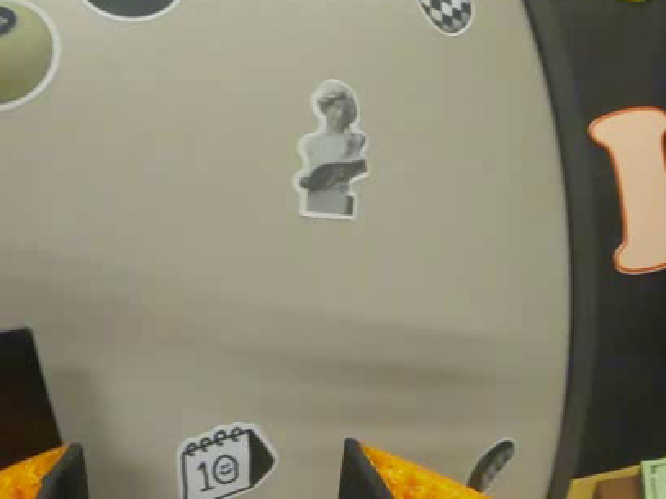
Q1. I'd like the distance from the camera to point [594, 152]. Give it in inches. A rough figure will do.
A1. I'd say 30 in.

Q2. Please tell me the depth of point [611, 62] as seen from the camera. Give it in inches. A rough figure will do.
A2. Around 30 in.

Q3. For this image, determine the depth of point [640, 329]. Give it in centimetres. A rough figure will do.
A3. I'd estimate 77 cm.

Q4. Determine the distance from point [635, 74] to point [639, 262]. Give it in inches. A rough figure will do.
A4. About 14 in.

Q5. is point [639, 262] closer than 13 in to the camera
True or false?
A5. false

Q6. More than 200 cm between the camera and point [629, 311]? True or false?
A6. false

